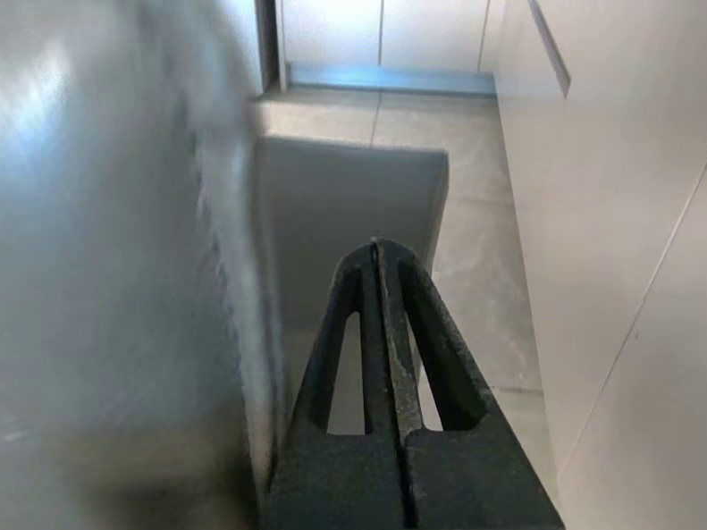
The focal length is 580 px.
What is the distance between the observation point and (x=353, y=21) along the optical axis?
1936 mm

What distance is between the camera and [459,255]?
53.18 inches

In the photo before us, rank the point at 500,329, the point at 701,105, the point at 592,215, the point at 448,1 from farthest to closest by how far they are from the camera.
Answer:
1. the point at 448,1
2. the point at 500,329
3. the point at 592,215
4. the point at 701,105

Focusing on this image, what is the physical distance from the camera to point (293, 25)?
1.963 meters

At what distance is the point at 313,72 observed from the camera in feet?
6.765

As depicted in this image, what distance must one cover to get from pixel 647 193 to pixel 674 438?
0.217 m

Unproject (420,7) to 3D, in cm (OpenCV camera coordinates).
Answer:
(21.3, -82.8, 188.3)

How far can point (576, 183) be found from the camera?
753mm

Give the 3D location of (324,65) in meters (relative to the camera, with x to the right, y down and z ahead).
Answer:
(-0.107, -0.699, 2.039)

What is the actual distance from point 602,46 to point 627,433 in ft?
1.461

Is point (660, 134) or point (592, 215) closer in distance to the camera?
point (660, 134)

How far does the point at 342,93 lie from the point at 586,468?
171.5 cm

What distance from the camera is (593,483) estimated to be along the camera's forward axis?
59.1 cm

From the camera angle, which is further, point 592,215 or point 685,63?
point 592,215

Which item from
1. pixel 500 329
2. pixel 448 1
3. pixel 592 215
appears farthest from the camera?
pixel 448 1

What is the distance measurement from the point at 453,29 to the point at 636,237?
1.564 meters

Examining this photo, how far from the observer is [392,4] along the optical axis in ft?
6.182

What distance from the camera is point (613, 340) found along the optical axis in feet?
1.874

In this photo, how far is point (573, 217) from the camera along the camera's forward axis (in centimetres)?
74.6

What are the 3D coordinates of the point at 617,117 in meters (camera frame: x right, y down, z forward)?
(0.278, -0.156, 0.623)

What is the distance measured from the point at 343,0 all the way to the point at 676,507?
5.990ft

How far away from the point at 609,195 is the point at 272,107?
1.550 meters

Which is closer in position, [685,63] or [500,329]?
[685,63]
